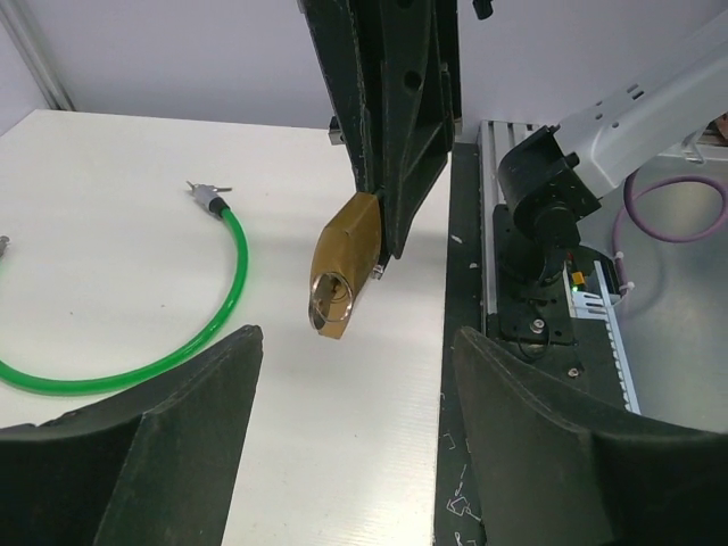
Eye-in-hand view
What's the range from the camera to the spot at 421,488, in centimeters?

About 34.5 centimeters from the camera.

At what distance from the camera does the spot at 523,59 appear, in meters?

Its depth is about 0.627 meters.

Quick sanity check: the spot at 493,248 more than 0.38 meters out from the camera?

Yes.

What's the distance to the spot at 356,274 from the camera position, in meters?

Roughly 0.161 meters.

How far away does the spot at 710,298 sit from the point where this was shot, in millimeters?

I'd say 463 millimeters.

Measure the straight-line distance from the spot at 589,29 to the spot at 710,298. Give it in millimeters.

Straight line: 383 millimeters.

